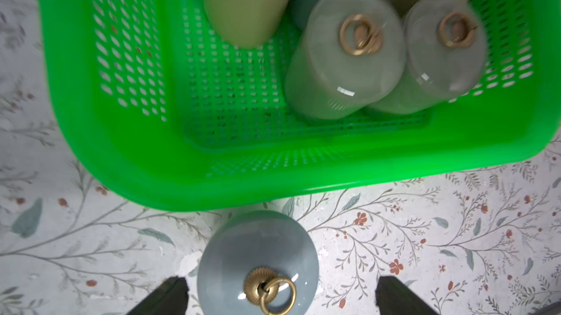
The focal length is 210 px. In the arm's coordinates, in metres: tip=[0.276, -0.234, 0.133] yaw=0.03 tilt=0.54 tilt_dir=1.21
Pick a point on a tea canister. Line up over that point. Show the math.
Tea canister: at (258, 275)
Where the gripper would land: (275, 258)
Error right in the picture ~ -0.010 m
Error up in the picture ~ -0.008 m
Picture right, in the arm's axes = (cos(yaw), sin(yaw)) = (cos(0.03), sin(0.03)) = (1.000, 0.030)
Picture up, in the arm's axes = (-sin(yaw), cos(yaw)) = (-0.030, 1.000)
Move = error right * picture right + error up * picture up = -0.010 * (1.000, 0.030) + (-0.008) * (-0.030, 1.000) = (-0.010, -0.008) m
Target = tip + move = (0.276, -0.234) + (-0.010, -0.008) = (0.266, -0.242) m
Distance to move = sqrt((-0.010)**2 + (-0.008)**2) = 0.013 m
Lined up already (within 0.02 m)? 0.013 < 0.02, so yes
